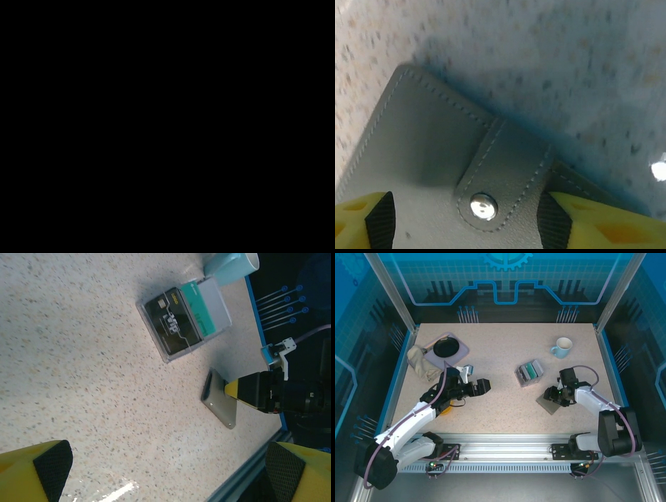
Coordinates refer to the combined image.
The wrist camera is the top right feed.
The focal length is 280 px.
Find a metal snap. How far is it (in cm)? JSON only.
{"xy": [483, 207], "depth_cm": 9.5}
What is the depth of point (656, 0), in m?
0.077
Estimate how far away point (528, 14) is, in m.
0.090
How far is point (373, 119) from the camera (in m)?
0.106
